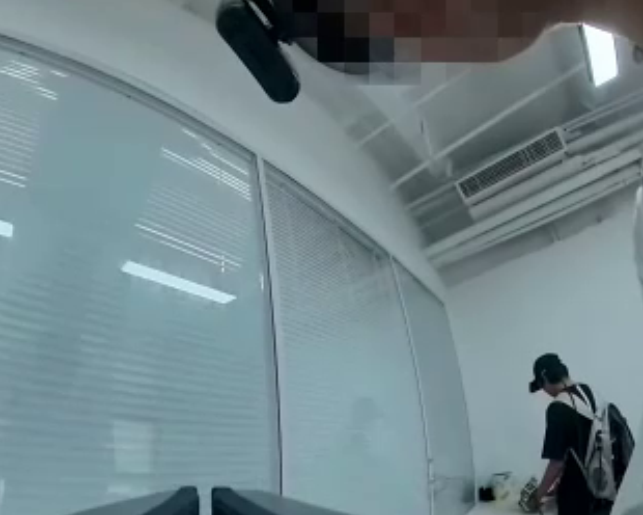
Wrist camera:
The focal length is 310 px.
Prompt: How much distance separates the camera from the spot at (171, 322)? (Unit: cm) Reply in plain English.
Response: Measured from the camera, the spot at (171, 322) is 59.7 cm away.

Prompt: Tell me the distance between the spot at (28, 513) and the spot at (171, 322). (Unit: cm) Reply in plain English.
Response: Straight-line distance, the spot at (28, 513) to the spot at (171, 322): 45.9 cm.

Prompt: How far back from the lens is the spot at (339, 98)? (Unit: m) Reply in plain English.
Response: Relative to the camera, the spot at (339, 98) sits at a depth of 2.287 m.

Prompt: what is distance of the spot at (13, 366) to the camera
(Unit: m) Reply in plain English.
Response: The spot at (13, 366) sits 0.306 m from the camera.

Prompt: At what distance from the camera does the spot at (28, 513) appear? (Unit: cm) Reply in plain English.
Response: The z-distance from the camera to the spot at (28, 513) is 21.4 cm.

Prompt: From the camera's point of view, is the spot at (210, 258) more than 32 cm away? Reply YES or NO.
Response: YES

